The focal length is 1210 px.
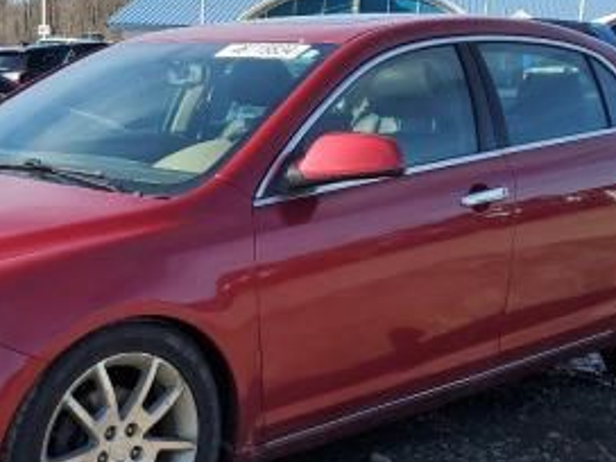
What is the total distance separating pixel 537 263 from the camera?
186 inches

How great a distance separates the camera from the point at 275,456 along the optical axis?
3856 mm

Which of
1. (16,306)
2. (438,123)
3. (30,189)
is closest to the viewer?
(16,306)

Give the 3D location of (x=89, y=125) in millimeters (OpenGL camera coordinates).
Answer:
(-777, 377, -4305)

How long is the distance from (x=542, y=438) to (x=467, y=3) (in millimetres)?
74048

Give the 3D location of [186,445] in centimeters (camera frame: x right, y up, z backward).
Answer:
(-36, -63, -355)

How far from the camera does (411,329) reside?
4.20 m

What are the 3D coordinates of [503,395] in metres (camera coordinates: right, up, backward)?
(0.86, -0.73, -5.51)

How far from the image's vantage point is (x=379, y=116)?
4299 mm

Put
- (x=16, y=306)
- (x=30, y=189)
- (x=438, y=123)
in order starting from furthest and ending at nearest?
(x=438, y=123)
(x=30, y=189)
(x=16, y=306)

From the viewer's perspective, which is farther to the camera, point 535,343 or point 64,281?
point 535,343

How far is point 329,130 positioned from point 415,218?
43 centimetres

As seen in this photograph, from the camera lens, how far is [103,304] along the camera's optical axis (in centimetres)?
326

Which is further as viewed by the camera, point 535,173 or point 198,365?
point 535,173

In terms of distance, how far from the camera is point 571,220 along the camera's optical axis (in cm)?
488

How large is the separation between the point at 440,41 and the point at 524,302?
40.1 inches

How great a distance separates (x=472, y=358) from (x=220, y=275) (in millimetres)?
1315

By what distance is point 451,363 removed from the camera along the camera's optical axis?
4.43 meters

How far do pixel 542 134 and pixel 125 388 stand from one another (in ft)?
7.13

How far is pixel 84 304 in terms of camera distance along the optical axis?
3.22 metres

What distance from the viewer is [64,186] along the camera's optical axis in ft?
12.4

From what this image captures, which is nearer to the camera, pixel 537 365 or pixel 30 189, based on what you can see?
pixel 30 189

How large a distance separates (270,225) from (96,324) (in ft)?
2.38
